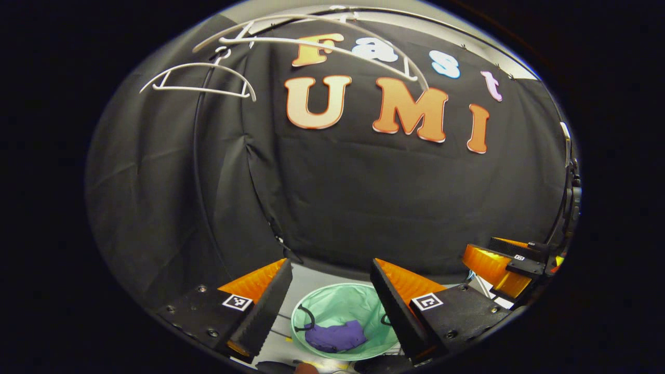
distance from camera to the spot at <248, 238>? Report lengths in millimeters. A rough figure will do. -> ~549mm
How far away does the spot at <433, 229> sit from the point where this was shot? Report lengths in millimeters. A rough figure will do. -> ~568mm
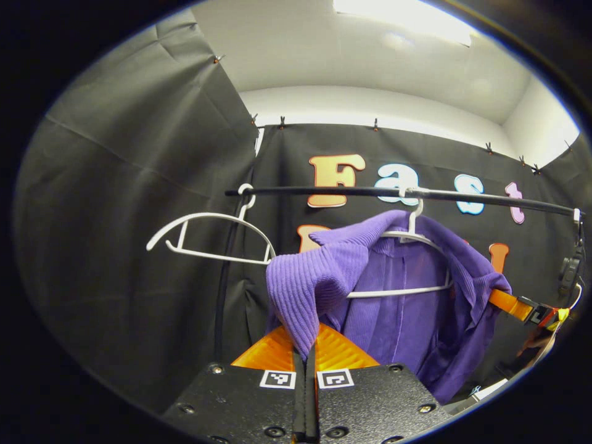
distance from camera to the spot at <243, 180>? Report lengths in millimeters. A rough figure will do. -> ~920mm
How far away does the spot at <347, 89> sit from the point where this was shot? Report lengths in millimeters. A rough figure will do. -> ~1617mm
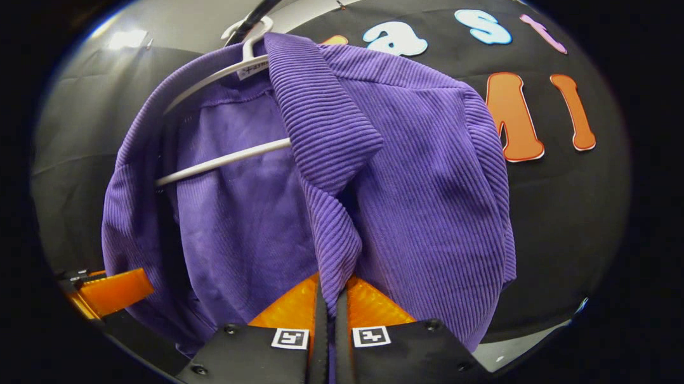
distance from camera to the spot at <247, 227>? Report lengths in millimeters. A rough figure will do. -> ~153mm
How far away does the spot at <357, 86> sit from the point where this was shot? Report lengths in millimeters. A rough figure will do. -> ~133mm
